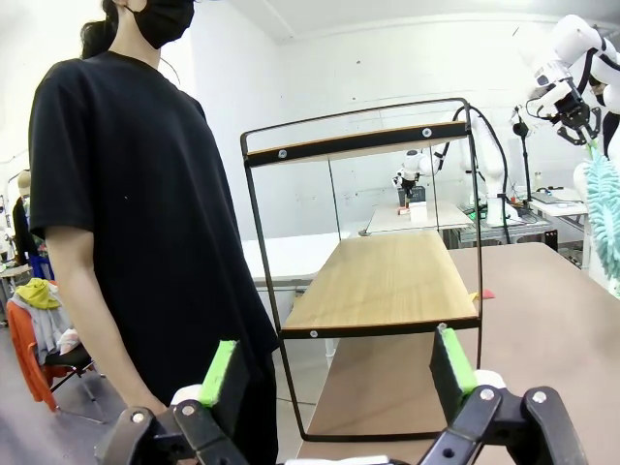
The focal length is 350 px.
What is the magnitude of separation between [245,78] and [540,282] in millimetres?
2449

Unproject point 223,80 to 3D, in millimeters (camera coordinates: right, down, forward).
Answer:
(-626, -1129, 2089)

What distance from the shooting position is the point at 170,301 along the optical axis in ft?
1.469

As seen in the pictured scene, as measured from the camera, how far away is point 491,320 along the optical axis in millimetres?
592

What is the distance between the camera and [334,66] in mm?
3121

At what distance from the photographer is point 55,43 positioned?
116.5cm

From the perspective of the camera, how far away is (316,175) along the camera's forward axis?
3437mm

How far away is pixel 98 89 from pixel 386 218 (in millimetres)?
1948

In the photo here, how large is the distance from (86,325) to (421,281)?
0.414m

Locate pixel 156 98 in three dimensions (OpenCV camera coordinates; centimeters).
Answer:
(-24.1, -22.8, 45.3)

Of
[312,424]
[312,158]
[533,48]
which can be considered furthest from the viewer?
[533,48]

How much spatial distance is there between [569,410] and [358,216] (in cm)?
319.4

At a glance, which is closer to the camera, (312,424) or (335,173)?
(312,424)

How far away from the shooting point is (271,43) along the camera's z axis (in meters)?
2.946

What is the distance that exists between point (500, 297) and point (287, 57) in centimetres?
331.2

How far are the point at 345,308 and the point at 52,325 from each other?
66.48 inches

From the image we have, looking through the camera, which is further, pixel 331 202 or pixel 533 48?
pixel 331 202

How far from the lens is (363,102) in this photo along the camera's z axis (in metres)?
3.166

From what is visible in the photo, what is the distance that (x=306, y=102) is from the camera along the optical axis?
325.7cm

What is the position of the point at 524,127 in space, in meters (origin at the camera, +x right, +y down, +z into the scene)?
(1.404, -0.835, 1.986)

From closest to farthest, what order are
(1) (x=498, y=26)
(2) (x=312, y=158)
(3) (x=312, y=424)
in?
(2) (x=312, y=158) < (3) (x=312, y=424) < (1) (x=498, y=26)

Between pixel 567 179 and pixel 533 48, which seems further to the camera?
pixel 567 179

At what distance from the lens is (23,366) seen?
1.256m
